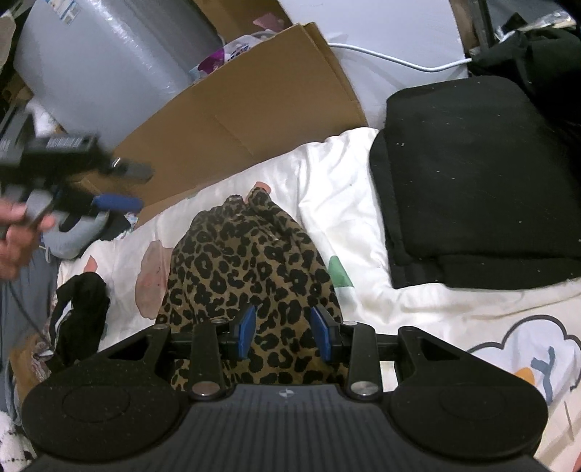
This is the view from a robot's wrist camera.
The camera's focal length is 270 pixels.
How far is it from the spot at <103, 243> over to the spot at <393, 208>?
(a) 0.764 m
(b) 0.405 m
(a) 0.764 m
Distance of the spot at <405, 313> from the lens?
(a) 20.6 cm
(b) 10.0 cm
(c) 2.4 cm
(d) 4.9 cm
(a) 20.6 cm
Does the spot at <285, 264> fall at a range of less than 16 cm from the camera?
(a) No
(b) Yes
(a) No
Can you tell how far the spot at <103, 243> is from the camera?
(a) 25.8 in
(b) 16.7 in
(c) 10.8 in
(a) 25.8 in
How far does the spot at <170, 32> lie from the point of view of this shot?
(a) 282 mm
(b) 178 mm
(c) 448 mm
(c) 448 mm
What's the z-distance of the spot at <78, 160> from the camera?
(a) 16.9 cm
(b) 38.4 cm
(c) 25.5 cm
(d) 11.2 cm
(a) 16.9 cm
